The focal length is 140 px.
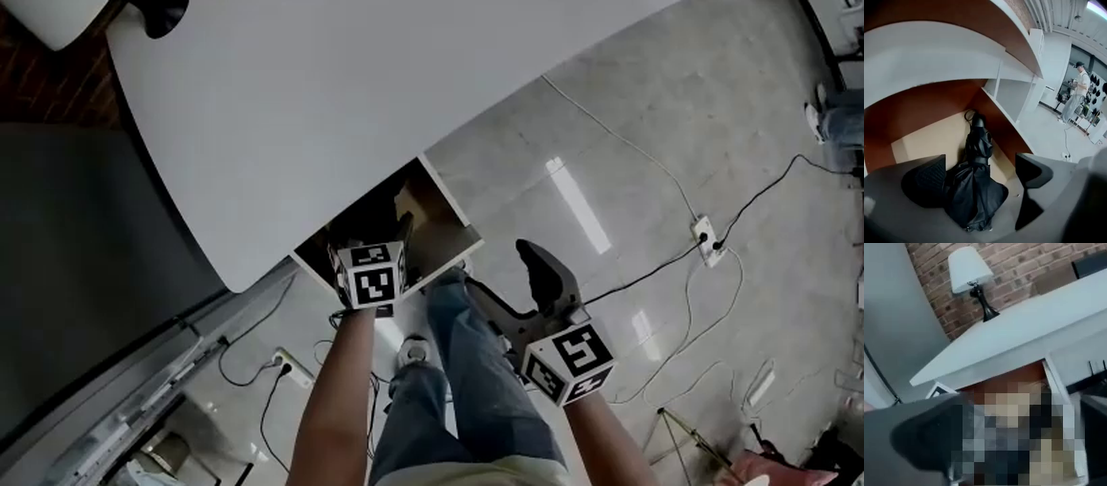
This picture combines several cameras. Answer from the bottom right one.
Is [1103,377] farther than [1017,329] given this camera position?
Yes

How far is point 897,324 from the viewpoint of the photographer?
589 mm

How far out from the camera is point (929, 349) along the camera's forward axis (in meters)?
0.745

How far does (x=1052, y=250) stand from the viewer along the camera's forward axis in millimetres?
545

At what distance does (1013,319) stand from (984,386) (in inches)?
9.55

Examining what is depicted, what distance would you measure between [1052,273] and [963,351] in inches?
20.87

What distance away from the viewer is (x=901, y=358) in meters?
0.584

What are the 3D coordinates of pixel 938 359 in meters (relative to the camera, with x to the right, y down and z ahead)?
(-0.152, -0.013, 0.478)

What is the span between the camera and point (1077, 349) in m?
0.714

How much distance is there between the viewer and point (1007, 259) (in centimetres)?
63.8

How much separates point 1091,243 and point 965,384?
0.931 meters

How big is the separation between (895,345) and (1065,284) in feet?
2.604

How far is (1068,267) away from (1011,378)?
1.836ft

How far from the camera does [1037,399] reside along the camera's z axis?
0.423 m

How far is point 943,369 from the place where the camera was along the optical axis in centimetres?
35.2

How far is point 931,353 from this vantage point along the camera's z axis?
2.456 ft

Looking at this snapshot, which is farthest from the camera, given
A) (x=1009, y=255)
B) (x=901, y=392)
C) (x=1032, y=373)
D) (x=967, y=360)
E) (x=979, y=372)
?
(x=1009, y=255)

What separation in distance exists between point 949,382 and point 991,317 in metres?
0.398

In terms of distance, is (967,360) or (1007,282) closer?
(967,360)

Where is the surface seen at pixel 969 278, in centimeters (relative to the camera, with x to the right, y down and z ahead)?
(-8.2, -35.0, 54.4)

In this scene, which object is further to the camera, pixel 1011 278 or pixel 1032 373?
pixel 1011 278

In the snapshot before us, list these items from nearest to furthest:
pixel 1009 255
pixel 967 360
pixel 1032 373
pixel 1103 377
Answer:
pixel 967 360
pixel 1032 373
pixel 1009 255
pixel 1103 377

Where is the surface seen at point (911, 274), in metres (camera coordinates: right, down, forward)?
(-0.455, -0.472, 0.713)
